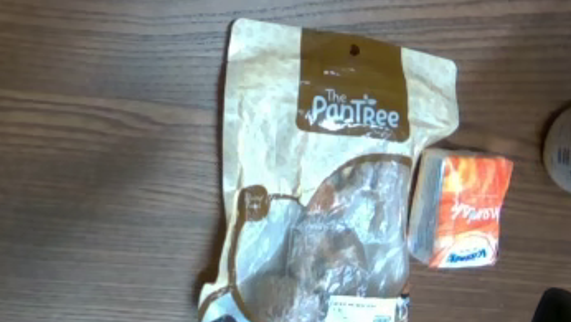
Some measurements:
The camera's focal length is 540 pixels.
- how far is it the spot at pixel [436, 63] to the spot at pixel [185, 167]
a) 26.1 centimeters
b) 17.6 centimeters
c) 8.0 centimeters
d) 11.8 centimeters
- b
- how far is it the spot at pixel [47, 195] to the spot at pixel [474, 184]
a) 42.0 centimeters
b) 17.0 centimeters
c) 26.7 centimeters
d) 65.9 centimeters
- c
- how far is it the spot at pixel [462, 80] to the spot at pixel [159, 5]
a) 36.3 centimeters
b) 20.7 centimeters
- b
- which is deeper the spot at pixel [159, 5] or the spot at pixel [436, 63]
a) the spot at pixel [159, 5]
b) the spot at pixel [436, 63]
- b
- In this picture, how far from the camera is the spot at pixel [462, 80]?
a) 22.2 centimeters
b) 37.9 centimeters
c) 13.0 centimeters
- b
